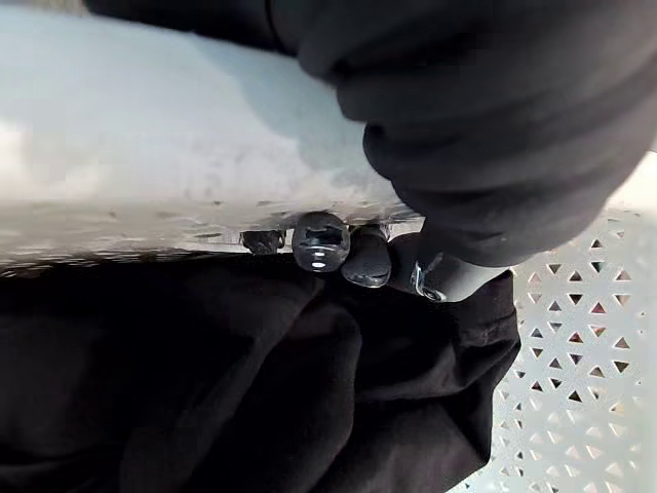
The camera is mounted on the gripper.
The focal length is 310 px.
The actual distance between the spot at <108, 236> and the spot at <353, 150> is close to 2.7 inches.
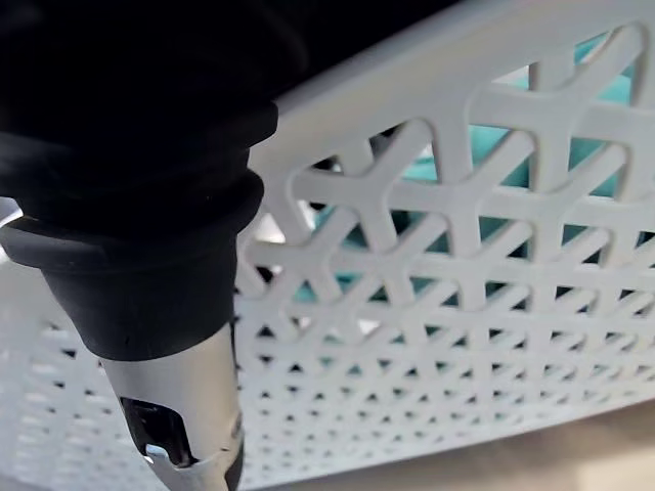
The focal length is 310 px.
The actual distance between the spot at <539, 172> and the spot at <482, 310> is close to 3.0 inches.
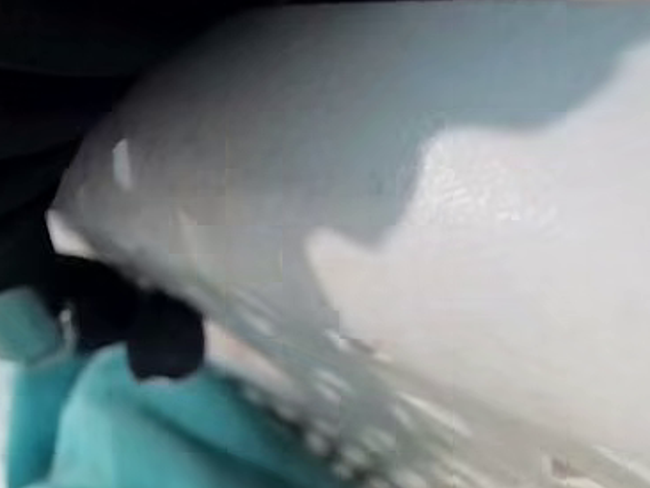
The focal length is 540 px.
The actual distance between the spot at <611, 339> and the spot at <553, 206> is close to 0.4 inches.
